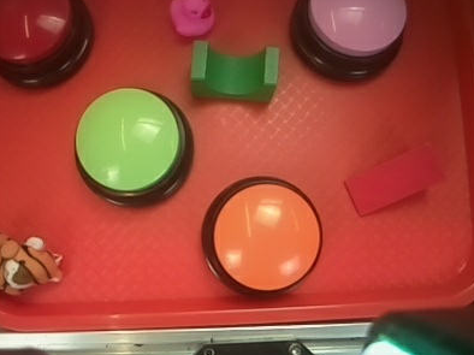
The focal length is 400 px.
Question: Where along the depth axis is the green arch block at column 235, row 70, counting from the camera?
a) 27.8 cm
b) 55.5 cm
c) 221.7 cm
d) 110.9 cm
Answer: a) 27.8 cm

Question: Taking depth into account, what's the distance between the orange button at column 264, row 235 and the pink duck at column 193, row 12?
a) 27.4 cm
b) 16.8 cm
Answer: b) 16.8 cm

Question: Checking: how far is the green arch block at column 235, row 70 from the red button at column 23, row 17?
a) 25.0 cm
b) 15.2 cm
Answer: b) 15.2 cm

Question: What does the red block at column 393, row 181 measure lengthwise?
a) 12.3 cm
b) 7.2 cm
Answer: b) 7.2 cm

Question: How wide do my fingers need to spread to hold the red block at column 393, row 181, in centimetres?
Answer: 3.0 cm

